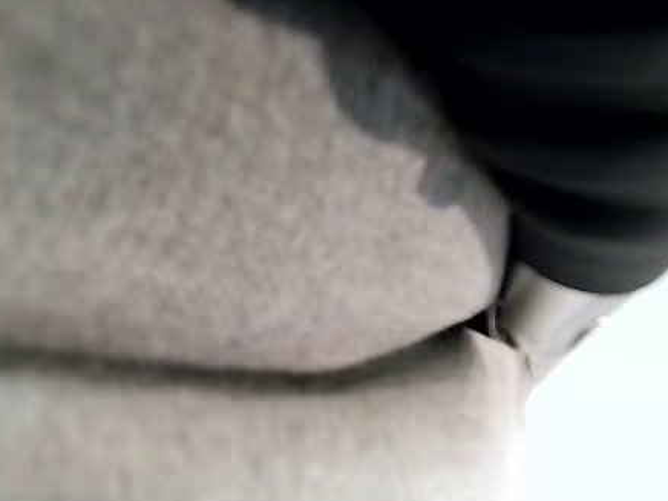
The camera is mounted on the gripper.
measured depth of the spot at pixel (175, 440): 8.0 cm
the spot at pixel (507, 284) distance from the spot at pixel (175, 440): 6.5 cm
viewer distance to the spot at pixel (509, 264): 7.6 cm
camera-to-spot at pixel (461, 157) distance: 7.2 cm
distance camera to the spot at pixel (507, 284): 8.0 cm
